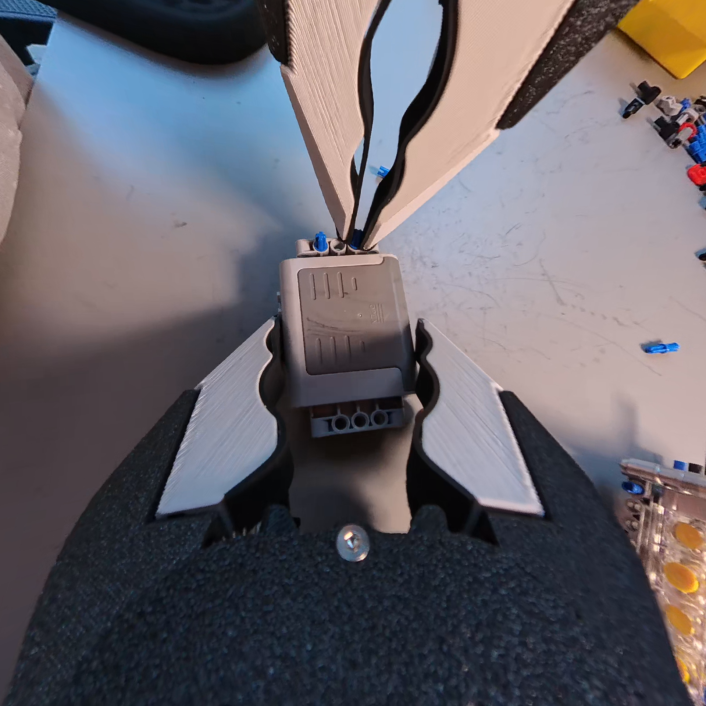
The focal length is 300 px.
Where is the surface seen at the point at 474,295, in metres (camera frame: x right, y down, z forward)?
(0.070, -0.033, 0.170)

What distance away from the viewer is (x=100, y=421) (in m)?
0.13

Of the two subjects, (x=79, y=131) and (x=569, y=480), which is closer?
(x=569, y=480)

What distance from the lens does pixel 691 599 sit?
116mm

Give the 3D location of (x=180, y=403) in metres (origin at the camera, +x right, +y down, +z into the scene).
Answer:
(-0.050, 0.015, 0.086)

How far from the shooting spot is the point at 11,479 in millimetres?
125

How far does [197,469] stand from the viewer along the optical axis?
0.07 m

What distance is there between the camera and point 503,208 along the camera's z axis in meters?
0.19

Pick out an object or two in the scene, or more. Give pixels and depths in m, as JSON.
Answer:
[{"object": "yellow bin", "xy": [672, 34], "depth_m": 0.216}, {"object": "white table", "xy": [516, 286], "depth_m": 0.175}, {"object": "grey battery-box brick", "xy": [347, 328], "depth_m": 0.125}]

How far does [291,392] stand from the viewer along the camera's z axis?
4.66 inches

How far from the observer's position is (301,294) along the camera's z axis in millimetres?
126

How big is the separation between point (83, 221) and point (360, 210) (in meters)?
0.15

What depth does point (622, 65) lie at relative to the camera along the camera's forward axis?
230 millimetres

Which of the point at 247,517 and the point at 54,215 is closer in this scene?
the point at 247,517

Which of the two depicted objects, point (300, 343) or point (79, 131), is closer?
point (300, 343)

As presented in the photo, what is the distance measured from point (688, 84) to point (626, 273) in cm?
19.3

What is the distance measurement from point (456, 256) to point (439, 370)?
10.2cm

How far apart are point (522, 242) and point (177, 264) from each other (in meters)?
0.20
